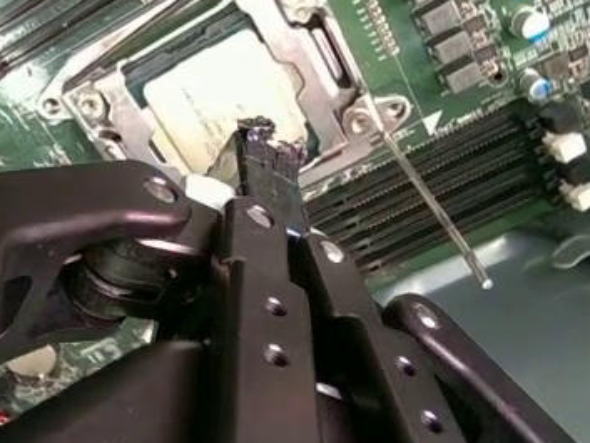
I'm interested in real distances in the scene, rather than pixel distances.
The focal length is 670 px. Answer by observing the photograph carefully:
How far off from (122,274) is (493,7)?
148 mm

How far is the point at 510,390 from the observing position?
0.375 ft

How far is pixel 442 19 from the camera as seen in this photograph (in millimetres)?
197

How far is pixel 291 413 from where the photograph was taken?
0.254ft

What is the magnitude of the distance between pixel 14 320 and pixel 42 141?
127mm

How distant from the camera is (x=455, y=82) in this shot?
0.207 meters

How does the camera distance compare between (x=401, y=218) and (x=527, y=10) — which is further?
(x=401, y=218)

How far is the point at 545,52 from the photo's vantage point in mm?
214

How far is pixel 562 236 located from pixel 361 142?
0.077 metres

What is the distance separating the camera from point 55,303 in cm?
10.5

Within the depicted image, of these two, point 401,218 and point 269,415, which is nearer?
point 269,415

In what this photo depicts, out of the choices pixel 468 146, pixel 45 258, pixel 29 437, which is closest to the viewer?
pixel 29 437

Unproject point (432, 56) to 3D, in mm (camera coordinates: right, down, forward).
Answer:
(41, -51, 209)

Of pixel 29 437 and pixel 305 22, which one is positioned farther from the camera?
pixel 305 22

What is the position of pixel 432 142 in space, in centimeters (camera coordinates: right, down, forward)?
(4.4, -2.6, 22.4)

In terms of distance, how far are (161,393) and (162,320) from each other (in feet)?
0.117

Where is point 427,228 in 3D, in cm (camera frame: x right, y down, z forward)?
(4.5, 0.2, 24.0)

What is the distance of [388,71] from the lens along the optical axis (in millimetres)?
210

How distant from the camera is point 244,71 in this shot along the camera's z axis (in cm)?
19.5

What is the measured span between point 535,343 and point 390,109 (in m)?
0.084

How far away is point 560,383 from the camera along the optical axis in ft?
0.652

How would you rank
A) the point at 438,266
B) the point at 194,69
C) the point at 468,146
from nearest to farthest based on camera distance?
1. the point at 194,69
2. the point at 468,146
3. the point at 438,266

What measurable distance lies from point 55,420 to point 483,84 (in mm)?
182
